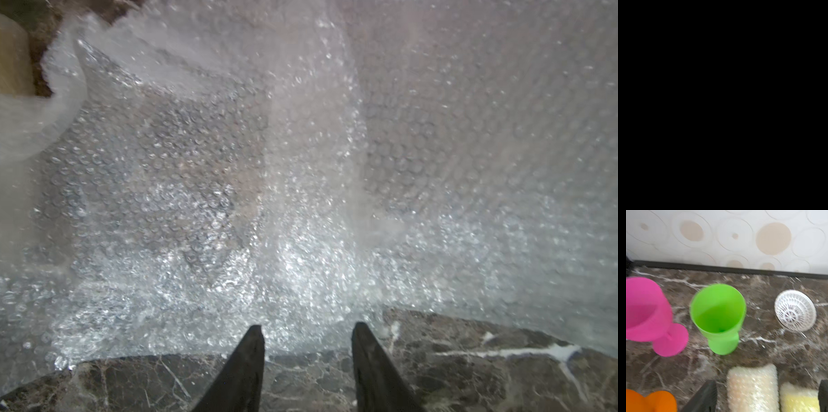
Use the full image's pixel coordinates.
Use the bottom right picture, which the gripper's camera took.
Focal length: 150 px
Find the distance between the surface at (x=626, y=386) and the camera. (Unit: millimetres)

374 mm

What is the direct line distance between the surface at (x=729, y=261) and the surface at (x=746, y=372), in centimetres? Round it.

34 cm

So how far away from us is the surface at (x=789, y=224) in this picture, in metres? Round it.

0.37 m

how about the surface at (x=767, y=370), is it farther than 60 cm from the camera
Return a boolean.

False

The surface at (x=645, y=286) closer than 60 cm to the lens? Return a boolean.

True

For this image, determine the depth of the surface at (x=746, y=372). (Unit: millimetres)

278 mm

